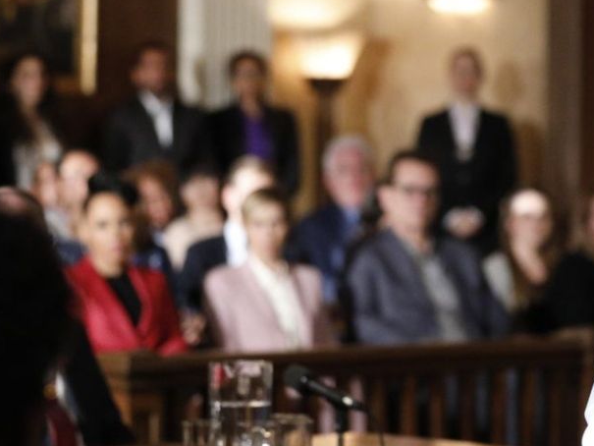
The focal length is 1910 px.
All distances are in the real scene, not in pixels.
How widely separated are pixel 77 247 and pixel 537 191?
7.42ft

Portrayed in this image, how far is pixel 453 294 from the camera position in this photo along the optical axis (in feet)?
23.0

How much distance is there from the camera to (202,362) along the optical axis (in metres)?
4.77

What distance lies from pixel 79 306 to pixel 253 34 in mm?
9058

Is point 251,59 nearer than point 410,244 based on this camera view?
No

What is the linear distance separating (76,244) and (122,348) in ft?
4.30

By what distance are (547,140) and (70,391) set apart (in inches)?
276

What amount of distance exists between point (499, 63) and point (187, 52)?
6.48 ft

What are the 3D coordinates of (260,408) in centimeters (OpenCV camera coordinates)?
(-6, 32, 334)

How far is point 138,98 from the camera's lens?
9.47 meters

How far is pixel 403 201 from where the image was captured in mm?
7006

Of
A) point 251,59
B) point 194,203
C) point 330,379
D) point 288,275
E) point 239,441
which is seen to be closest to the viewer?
point 239,441

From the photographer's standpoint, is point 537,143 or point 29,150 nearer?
point 29,150

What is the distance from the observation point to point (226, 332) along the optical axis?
6.18 m

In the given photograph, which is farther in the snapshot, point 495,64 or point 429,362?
point 495,64

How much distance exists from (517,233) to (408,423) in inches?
105

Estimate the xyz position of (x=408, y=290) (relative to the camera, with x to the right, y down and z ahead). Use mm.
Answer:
(399, 240, 6799)

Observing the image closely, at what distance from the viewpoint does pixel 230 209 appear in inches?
304

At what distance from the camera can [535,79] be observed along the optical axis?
11.1 meters

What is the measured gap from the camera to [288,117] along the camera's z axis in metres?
9.98

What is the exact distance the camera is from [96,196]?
560 cm

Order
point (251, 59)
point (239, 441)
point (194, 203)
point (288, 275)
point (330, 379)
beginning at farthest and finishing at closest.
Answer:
point (251, 59) > point (194, 203) > point (288, 275) > point (330, 379) > point (239, 441)

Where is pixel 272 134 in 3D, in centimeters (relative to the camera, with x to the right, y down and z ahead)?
(-13, -46, 987)
